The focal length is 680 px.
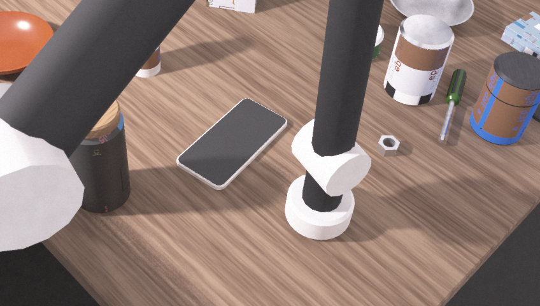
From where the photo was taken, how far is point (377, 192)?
85.7 cm

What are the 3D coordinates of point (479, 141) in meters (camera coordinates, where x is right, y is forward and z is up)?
(0.287, 0.934, 0.015)

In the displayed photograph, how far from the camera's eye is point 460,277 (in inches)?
30.78

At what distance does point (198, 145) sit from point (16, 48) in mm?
320

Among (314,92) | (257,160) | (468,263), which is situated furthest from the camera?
(314,92)

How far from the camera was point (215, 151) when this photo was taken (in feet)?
2.847

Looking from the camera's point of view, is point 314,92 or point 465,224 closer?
point 465,224

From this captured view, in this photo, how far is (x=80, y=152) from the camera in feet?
2.340

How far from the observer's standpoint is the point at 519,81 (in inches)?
33.65

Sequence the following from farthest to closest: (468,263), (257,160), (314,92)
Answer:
(314,92) → (257,160) → (468,263)

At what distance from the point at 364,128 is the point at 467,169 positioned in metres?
0.146

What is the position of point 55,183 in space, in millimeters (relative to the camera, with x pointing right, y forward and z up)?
(-107, 341, -15)

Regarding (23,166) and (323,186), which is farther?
(323,186)

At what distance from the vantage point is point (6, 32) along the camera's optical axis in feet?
3.243

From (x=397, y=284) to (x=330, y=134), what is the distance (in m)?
0.202

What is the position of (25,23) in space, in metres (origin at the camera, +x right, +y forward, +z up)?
(-0.357, 0.991, 0.189)

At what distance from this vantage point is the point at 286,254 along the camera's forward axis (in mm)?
782

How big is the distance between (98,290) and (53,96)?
0.432 meters

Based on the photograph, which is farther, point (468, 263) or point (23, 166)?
point (468, 263)

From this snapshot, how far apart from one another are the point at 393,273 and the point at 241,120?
0.286m

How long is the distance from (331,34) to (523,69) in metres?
0.384

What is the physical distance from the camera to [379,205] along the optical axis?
0.843 m

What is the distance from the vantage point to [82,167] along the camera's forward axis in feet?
2.401
